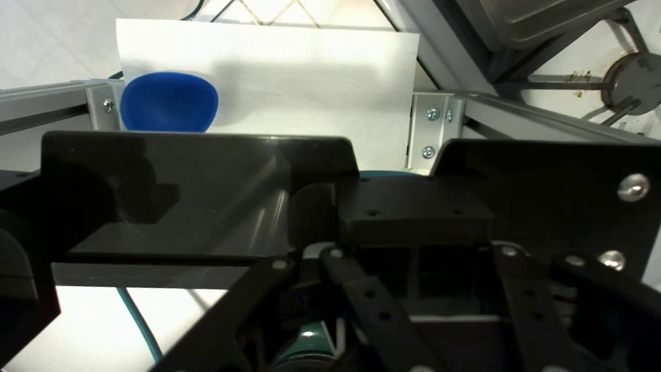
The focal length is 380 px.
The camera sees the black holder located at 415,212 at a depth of 138 millimetres.
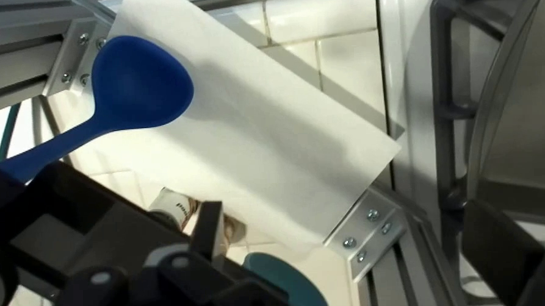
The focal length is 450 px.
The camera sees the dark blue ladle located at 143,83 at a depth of 396 millimetres.
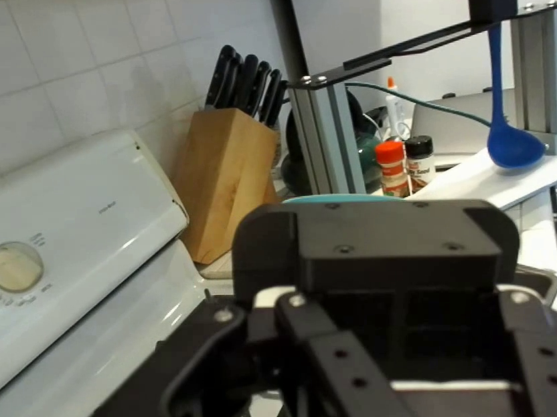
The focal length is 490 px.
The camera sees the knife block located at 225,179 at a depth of 815 millimetres.
